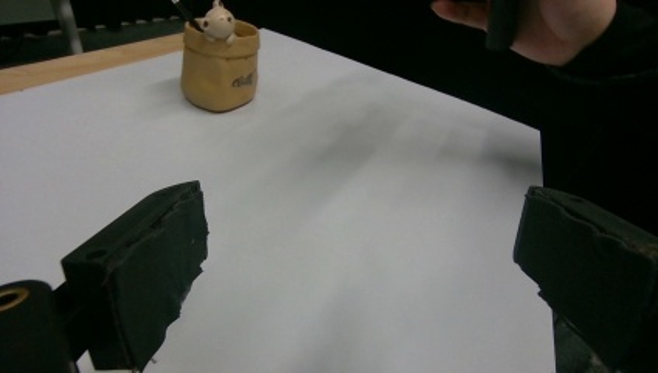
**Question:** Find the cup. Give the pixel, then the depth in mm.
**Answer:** 219,66, 334 mm

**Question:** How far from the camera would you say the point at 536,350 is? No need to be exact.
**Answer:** around 218 mm

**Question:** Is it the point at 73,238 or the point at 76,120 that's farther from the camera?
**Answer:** the point at 76,120

